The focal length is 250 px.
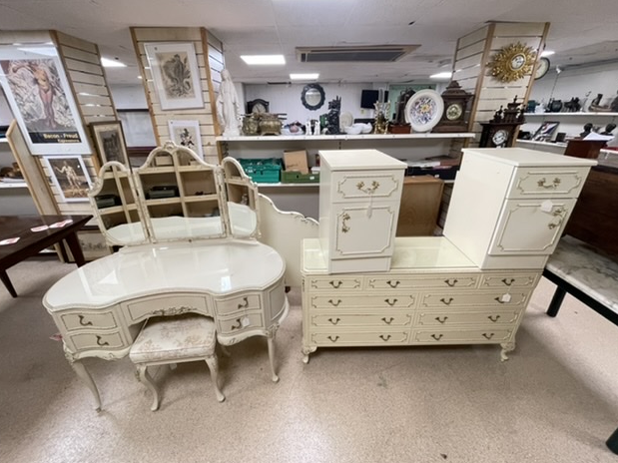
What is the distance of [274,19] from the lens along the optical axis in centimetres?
218

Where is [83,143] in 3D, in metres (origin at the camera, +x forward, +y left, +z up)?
(2.60, 2.36, 0.92)

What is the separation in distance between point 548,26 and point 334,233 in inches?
117

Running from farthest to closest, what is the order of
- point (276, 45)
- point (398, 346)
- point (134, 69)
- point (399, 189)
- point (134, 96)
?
1. point (134, 96)
2. point (134, 69)
3. point (276, 45)
4. point (398, 346)
5. point (399, 189)

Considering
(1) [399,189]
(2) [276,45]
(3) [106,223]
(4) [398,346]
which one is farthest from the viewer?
(2) [276,45]

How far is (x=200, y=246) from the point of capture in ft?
6.13

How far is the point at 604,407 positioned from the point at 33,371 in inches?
150

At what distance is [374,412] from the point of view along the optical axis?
158cm

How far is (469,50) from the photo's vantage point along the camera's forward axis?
105 inches

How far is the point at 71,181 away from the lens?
9.21 ft

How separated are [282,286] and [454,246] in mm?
1290

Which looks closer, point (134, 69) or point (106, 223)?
point (106, 223)

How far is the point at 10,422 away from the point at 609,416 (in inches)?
141

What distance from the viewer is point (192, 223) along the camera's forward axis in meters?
1.82

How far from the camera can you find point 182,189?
1718 millimetres

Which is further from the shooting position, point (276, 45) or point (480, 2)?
point (276, 45)

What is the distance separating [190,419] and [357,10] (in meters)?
3.12

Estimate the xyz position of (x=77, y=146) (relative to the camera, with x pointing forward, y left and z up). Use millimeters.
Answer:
(2609, 2429, 894)

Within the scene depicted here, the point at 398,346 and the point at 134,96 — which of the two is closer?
the point at 398,346

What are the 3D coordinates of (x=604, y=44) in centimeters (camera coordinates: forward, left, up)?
(311, -356, 226)

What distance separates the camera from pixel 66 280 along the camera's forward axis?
1494 mm

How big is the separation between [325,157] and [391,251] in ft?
2.28

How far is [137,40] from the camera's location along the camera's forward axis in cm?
234
